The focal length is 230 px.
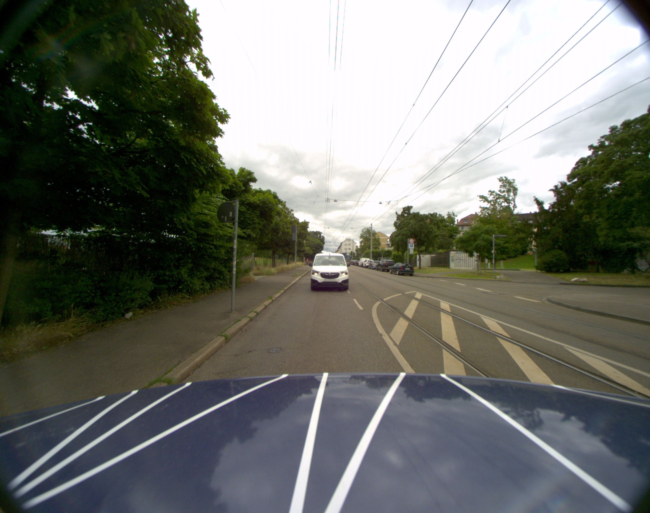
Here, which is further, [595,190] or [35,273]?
[595,190]

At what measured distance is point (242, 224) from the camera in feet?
31.4

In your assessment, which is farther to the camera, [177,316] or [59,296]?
[177,316]

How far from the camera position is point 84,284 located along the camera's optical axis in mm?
4790

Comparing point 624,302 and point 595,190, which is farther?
point 595,190

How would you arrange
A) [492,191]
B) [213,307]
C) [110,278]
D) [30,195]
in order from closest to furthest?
[30,195] < [110,278] < [213,307] < [492,191]

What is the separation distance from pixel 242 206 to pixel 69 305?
21.3ft

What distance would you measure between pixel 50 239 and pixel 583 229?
34.3 meters

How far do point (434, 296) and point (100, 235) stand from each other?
1112 centimetres

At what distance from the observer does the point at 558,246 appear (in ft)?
79.7

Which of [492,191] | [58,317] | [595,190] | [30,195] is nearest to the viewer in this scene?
[30,195]

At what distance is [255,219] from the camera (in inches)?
395

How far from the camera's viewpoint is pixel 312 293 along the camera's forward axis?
34.8 ft

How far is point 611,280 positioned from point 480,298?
1596 centimetres

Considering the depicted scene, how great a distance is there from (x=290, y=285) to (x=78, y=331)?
971 centimetres

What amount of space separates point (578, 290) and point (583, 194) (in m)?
12.4

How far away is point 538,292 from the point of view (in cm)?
1191

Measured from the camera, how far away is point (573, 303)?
8.37m

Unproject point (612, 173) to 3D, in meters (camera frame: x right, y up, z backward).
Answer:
(18.96, 5.67, -15.11)

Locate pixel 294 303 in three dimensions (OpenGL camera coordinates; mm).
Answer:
(-1143, -1629, -8309)

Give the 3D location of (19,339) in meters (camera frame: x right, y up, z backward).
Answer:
(-4.32, -1.14, -3.21)

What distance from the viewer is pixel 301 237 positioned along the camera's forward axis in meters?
27.7

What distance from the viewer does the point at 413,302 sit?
8.59m
